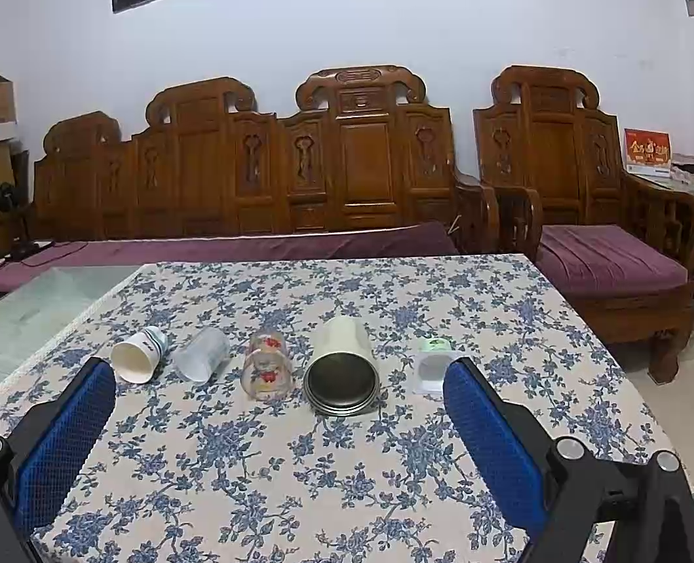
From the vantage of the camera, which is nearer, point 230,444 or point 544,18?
point 230,444

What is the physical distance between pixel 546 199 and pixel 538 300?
3.251 feet

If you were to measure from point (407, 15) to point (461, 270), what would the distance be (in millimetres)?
1182

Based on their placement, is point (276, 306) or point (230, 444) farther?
point (276, 306)

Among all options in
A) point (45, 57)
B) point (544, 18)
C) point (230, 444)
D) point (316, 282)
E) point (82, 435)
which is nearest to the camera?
point (82, 435)

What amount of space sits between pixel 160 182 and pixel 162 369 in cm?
134.6

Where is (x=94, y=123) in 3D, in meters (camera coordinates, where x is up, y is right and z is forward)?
(0.787, -1.239, 1.609)

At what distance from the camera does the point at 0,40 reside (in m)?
1.434

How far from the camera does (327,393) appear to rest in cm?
49.6

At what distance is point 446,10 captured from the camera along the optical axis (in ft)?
4.520

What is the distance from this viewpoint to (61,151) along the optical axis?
5.415 feet

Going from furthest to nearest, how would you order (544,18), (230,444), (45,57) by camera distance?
(45,57) > (544,18) > (230,444)

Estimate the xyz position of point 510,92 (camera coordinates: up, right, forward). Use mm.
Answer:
(763, 720, 1465)

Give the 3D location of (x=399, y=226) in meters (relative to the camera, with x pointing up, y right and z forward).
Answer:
(0.217, 0.211, 1.591)

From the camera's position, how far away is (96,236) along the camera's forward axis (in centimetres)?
171.9

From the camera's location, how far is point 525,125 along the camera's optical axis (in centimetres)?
147.4

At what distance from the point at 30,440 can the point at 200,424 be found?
439 mm

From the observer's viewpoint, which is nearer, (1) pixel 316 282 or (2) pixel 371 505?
(2) pixel 371 505

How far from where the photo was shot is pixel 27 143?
168.8 centimetres

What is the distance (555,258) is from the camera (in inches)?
43.40

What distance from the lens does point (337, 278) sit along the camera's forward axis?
880mm

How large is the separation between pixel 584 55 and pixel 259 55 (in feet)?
4.810

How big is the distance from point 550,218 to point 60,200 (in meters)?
2.375
